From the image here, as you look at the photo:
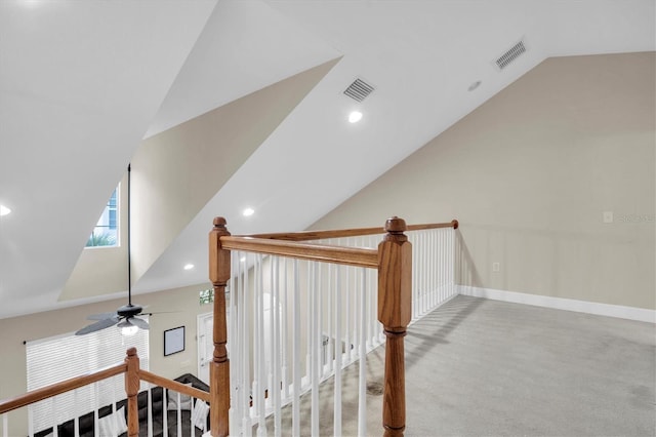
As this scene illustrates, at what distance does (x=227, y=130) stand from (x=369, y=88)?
150 centimetres

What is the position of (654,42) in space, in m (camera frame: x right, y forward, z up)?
(3.09, 3.26, 1.67)

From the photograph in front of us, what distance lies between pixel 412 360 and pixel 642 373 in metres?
1.52

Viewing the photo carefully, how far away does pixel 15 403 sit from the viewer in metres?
1.93

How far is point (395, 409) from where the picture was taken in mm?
1104

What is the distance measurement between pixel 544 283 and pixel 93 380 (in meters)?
4.37

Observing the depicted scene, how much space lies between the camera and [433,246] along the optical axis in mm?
3902

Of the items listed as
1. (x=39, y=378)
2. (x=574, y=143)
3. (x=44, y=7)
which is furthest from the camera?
(x=39, y=378)

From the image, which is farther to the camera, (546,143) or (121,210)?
(121,210)

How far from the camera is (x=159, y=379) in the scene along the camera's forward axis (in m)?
2.68

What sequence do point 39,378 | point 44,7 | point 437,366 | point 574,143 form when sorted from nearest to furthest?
point 44,7 → point 437,366 → point 574,143 → point 39,378

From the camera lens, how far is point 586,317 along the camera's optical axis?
3531 millimetres

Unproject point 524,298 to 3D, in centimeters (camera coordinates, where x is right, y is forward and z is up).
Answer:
(230, 403, -93)

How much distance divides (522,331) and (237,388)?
2.60 metres

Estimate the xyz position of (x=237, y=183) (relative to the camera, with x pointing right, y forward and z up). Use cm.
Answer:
(-98, 370, 38)

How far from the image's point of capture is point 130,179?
209 inches

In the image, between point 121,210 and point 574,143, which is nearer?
point 574,143

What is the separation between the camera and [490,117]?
4.28 meters

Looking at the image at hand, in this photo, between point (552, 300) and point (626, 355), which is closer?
point (626, 355)

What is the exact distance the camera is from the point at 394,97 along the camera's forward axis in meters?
3.52

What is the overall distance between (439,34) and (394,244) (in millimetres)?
2501

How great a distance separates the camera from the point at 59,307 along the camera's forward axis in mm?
5219

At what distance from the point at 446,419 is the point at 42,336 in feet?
19.4
